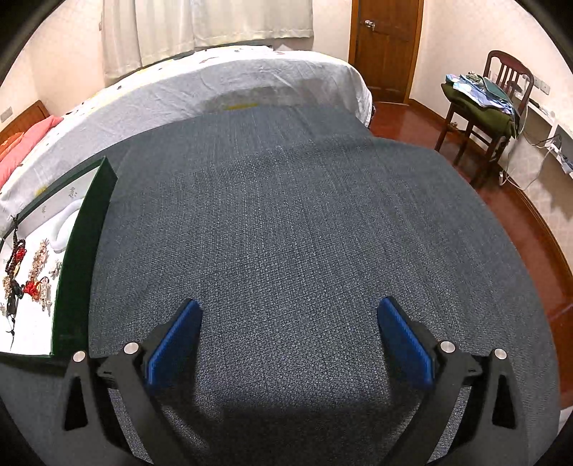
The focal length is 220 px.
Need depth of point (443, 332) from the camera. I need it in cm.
9.9 cm
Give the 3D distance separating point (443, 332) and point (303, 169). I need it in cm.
16.4 cm
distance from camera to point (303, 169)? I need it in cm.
18.3 cm
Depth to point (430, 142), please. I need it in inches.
52.6 in
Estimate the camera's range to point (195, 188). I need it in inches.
6.9 in
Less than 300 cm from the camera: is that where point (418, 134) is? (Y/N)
Y
